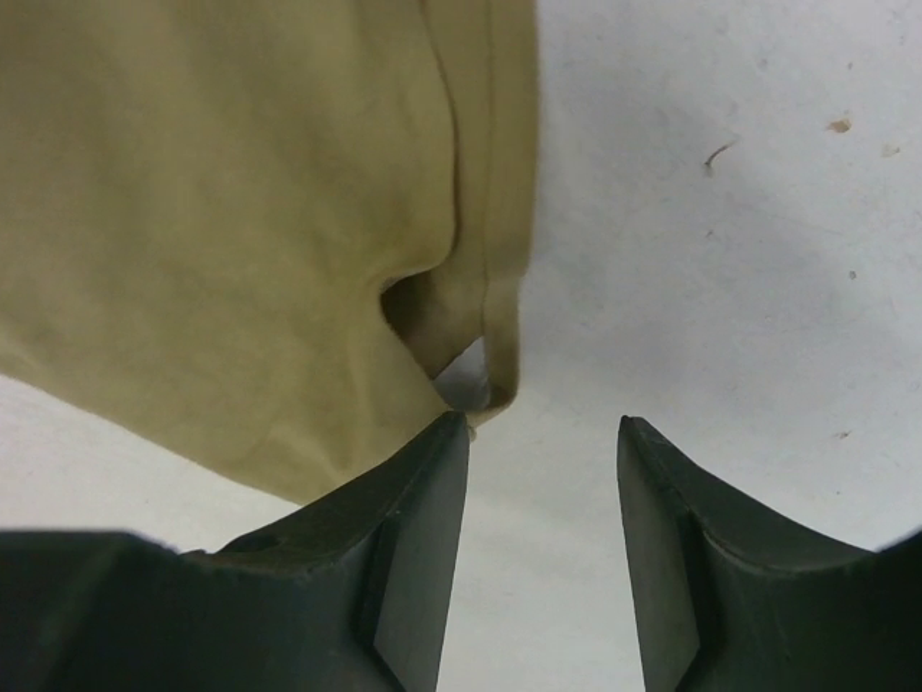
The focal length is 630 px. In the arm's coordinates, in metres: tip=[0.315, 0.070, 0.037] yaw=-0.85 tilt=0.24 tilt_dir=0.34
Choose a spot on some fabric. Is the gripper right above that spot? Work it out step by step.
Fabric: pixel (236, 165)
Where the gripper would land: (532, 349)
Gap right in the picture ≈ -0.062 m
Gap up in the picture ≈ 0.056 m
Picture right, in the arm's axes = (cos(yaw), sin(yaw)) = (cos(-0.85), sin(-0.85)) = (0.660, -0.751)
Picture up, in the arm's axes = (-sin(yaw), cos(yaw)) = (0.751, 0.660)
Move = gap right * picture right + gap up * picture up = -0.062 * (0.660, -0.751) + 0.056 * (0.751, 0.660) = (0.001, 0.084) m
Target = tip + move = (0.315, 0.070) + (0.001, 0.084) = (0.316, 0.154) m
Distance to move = sqrt(0.001^2 + 0.084^2) = 0.084 m
Lined up (within 0.02 m)? 0.084 >= 0.02, so no
